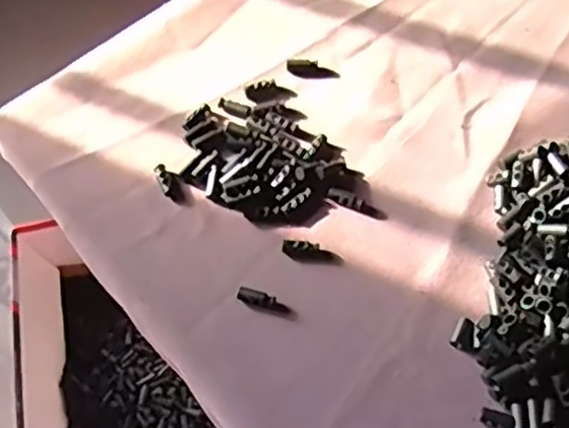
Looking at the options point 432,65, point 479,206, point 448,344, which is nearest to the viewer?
point 448,344

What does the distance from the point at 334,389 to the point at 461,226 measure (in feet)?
0.45

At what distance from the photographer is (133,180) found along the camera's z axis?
0.48m

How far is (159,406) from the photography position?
84.4 centimetres

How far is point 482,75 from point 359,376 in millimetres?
242

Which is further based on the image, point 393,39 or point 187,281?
point 393,39

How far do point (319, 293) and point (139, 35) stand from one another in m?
0.26

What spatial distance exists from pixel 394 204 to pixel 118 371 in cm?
53.6

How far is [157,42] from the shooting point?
1.764ft

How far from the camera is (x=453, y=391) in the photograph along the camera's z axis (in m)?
0.40

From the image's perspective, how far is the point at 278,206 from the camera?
1.496ft

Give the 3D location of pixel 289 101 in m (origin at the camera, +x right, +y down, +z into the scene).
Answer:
(0.003, -0.082, 0.499)

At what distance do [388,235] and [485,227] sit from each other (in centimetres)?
6.3

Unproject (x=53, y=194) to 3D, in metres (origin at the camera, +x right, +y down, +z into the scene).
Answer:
(-0.161, -0.013, 0.481)

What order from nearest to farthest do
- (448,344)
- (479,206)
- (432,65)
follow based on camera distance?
(448,344) < (479,206) < (432,65)

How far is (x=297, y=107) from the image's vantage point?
1.634 feet

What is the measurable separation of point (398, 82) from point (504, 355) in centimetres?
21.5

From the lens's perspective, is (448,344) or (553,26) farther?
(553,26)

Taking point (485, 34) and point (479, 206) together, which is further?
point (485, 34)

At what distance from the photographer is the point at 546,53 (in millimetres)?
509

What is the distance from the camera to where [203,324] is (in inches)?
16.81

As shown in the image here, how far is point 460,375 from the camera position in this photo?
40.1 centimetres

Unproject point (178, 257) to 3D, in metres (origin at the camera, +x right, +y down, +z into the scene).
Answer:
(-0.070, 0.029, 0.451)
